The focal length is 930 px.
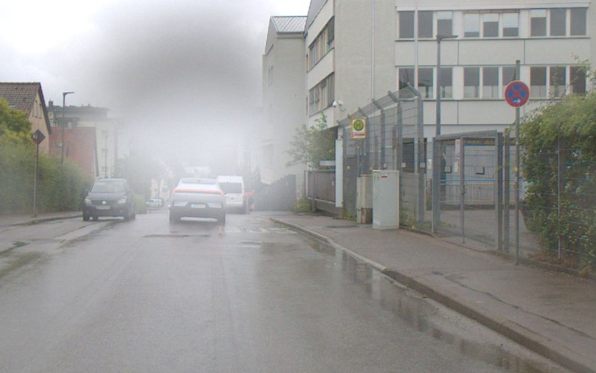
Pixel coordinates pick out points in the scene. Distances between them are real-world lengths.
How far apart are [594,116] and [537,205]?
3390 millimetres

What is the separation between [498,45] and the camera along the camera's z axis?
54.9m

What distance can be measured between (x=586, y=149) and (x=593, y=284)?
6.87 ft

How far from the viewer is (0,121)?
4611cm

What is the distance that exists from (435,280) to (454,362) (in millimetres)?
5249

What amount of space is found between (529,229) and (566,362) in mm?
7909

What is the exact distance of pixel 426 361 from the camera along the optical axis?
7887 millimetres

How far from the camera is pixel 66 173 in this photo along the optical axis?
162 feet

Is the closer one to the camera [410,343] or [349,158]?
[410,343]

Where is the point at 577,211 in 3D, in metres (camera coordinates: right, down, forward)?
(4.05, 0.34, 13.77)

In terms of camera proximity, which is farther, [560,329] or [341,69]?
[341,69]

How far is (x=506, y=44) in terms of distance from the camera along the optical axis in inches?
2161

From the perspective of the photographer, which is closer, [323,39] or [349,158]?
[349,158]

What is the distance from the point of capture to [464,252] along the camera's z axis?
57.9 ft

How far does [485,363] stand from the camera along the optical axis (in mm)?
7809

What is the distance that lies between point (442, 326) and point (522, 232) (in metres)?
6.42

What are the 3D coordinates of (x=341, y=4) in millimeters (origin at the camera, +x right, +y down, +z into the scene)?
(2599, -10378, 55998)

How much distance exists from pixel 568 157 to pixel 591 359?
275 inches

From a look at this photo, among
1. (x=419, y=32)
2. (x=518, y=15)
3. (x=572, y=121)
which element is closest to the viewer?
(x=572, y=121)

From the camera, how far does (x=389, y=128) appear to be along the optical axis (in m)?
27.0

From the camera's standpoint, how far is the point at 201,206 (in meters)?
31.7

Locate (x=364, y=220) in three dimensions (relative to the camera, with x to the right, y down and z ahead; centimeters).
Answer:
(204, 100, 2898)

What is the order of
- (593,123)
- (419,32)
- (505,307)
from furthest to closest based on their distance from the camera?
1. (419,32)
2. (593,123)
3. (505,307)
